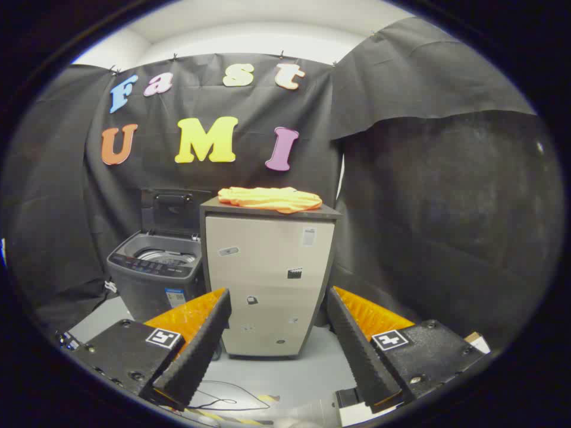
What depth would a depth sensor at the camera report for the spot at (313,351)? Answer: 30.2 inches
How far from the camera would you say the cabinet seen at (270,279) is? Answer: 19.5 inches
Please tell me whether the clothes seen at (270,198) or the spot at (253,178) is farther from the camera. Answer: The spot at (253,178)
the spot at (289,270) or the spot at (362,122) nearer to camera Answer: The spot at (289,270)
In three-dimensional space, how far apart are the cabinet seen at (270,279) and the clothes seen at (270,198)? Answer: 10.0 inches
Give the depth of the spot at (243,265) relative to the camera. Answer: 18.6 inches
